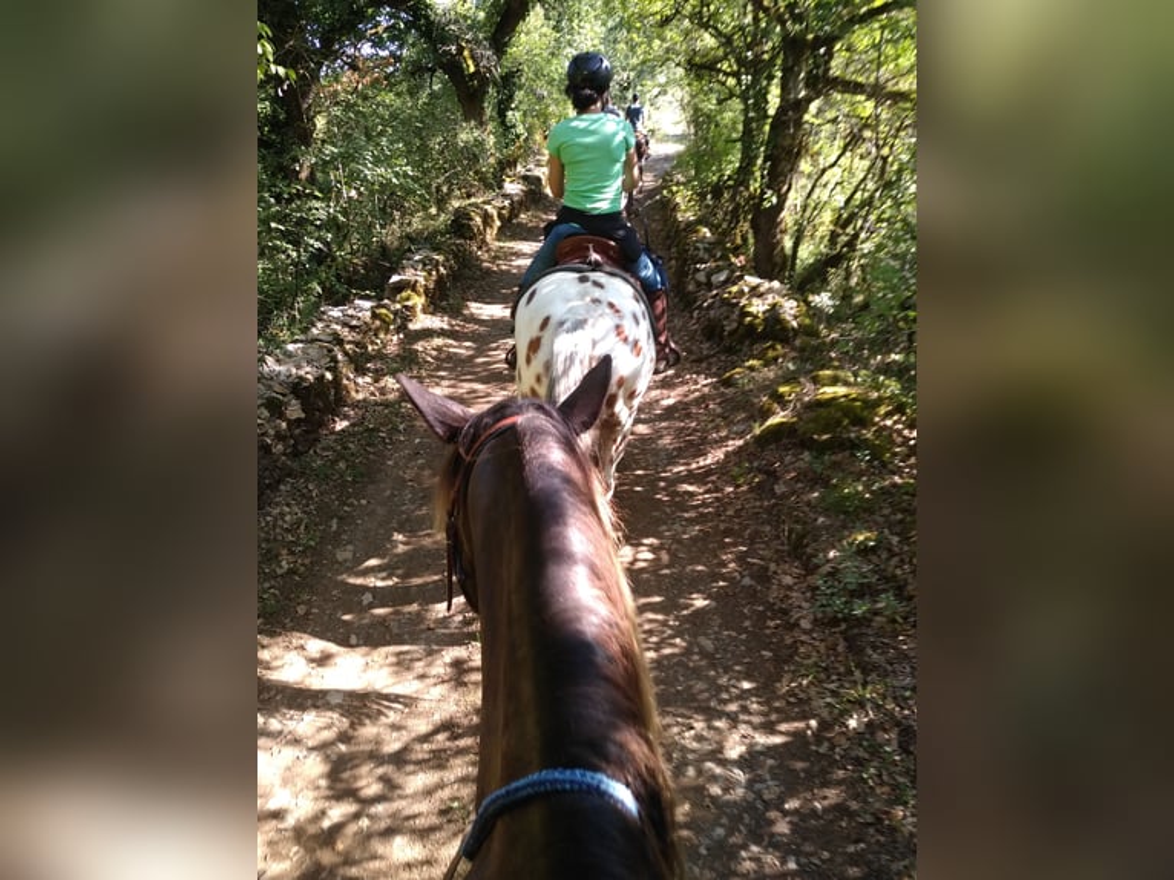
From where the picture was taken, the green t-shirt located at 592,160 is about 368cm away.
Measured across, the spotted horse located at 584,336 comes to 56cm.
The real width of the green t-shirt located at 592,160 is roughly 48cm.
